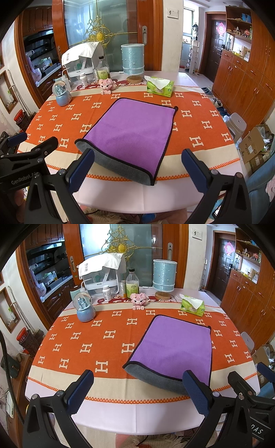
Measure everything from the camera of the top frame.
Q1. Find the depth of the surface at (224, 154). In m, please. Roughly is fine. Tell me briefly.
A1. The camera is 0.29 meters from the surface at (224, 154).

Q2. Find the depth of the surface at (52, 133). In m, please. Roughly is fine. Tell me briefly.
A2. The camera is 0.38 meters from the surface at (52, 133).

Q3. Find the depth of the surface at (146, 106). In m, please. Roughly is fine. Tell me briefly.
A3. The camera is 0.48 meters from the surface at (146, 106).

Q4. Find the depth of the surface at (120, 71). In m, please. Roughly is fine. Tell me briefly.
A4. The camera is 0.78 meters from the surface at (120, 71).

